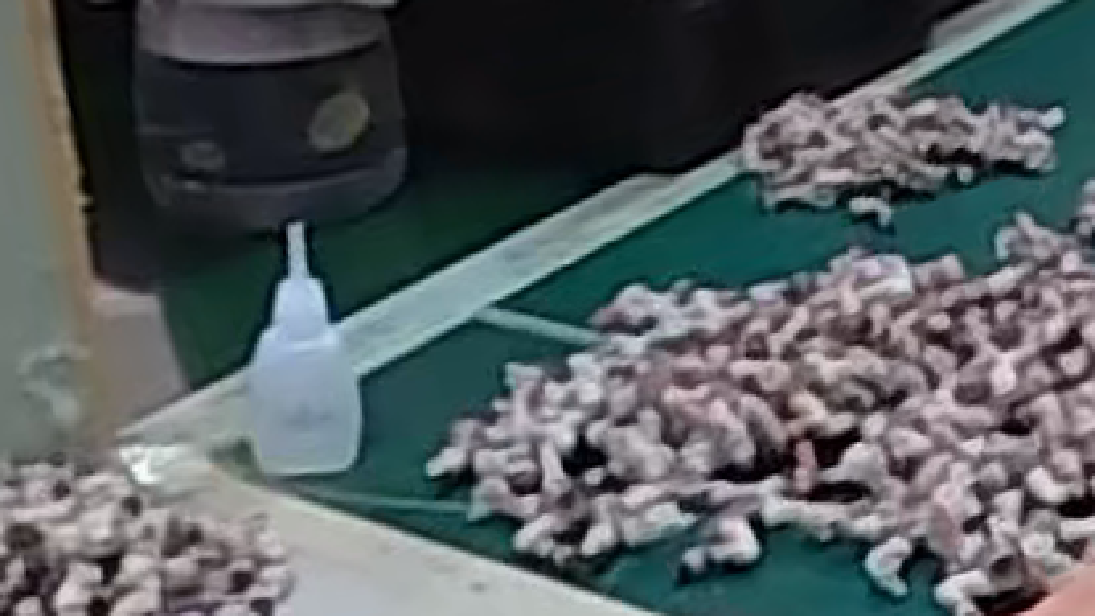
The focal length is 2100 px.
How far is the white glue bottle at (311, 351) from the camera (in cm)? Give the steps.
Edges: (289, 223), (311, 478)
True size: about 8.5 cm
Size in the image = sqrt((311 - 289)^2 + (478 - 223)^2) = 256 px
Distance from the camera = focal length * true size / size in the image = 2100 * 8.5 / 256 = 69.7 cm
